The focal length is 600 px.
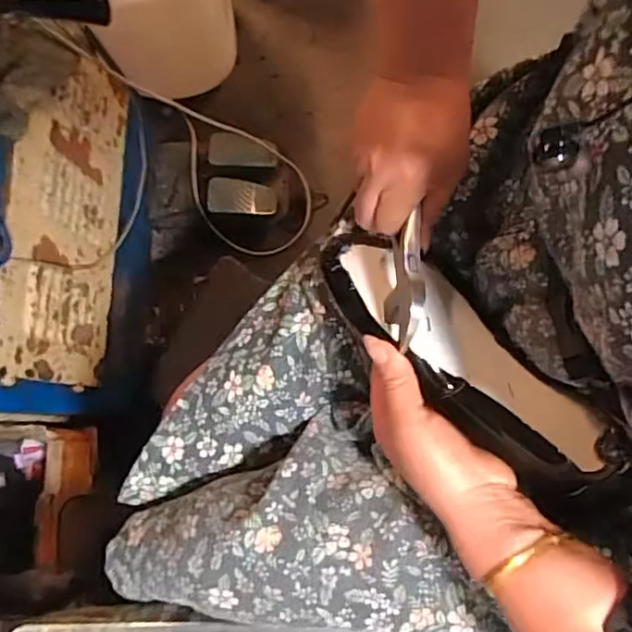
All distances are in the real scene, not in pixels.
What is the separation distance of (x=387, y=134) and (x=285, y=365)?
0.666 ft

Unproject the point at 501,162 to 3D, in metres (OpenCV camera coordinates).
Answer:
(0.143, -0.118, 0.441)

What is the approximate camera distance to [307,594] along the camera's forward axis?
1.361 feet

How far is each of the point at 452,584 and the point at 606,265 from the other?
28.2cm

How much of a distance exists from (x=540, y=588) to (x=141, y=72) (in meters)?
1.24

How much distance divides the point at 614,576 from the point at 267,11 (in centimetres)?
148.1

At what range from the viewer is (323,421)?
0.50 metres

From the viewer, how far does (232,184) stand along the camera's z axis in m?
1.27

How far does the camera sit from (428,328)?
0.40 m

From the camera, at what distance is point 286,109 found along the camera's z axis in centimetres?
138.9

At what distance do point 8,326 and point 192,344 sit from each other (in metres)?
0.38

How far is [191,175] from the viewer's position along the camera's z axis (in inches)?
53.62

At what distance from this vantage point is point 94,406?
1043 millimetres

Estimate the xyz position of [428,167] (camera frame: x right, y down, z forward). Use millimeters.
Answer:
(74, -96, 378)

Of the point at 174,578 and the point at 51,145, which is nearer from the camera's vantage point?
the point at 174,578

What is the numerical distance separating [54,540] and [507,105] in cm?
82.8

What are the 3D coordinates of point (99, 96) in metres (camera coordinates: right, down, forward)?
(-0.360, -0.374, 1.038)

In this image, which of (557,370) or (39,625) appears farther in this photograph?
(39,625)

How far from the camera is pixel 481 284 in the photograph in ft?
1.39

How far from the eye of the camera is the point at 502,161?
17.35 inches

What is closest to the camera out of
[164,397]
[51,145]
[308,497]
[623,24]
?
[623,24]

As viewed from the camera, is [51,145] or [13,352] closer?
[13,352]

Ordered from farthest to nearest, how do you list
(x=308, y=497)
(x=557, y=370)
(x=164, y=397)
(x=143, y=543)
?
1. (x=164, y=397)
2. (x=143, y=543)
3. (x=308, y=497)
4. (x=557, y=370)
